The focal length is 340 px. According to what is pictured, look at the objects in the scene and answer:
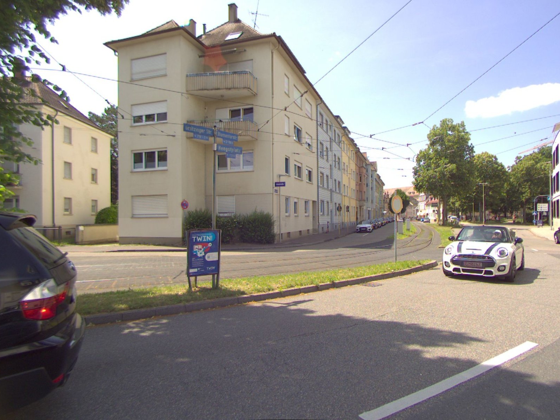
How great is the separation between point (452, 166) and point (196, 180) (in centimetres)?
4363

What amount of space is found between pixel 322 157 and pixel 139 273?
30.0 meters

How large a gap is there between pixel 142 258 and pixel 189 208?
343 inches

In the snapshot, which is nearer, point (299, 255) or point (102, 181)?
point (299, 255)

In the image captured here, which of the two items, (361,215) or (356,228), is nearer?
(356,228)

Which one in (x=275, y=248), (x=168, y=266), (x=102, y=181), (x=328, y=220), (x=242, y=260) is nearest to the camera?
(x=168, y=266)

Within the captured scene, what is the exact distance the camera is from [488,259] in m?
8.75

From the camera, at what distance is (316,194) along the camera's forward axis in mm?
35660

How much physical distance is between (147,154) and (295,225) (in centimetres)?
1247

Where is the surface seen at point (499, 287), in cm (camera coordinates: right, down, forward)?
(499, 168, 768)

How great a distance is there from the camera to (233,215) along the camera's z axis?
914 inches

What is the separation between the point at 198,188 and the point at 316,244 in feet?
30.7

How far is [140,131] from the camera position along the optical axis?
77.5 feet

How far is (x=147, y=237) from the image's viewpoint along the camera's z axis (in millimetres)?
23383

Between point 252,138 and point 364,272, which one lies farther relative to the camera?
point 252,138

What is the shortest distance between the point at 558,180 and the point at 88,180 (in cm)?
4839

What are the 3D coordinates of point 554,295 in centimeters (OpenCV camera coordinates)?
(538, 162, 660)

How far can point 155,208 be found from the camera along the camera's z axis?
23289mm

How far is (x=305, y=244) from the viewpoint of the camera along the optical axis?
71.6ft

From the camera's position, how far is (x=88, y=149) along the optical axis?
3334cm

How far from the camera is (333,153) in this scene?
45.2 meters

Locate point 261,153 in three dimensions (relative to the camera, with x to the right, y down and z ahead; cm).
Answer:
(-125, -367, 2358)

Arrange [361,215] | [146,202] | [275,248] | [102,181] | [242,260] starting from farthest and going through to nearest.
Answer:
[361,215]
[102,181]
[146,202]
[275,248]
[242,260]
